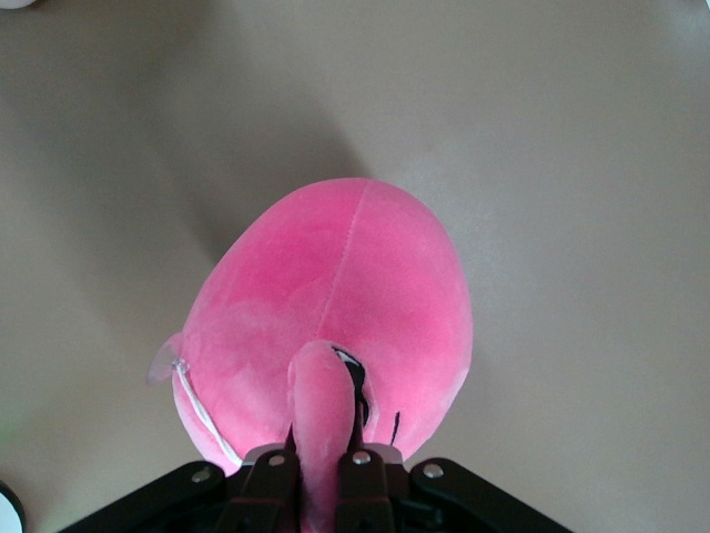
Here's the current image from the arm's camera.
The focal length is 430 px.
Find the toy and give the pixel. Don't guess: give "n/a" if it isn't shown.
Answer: (343, 289)
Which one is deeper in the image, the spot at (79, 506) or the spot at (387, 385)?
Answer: spot at (79, 506)
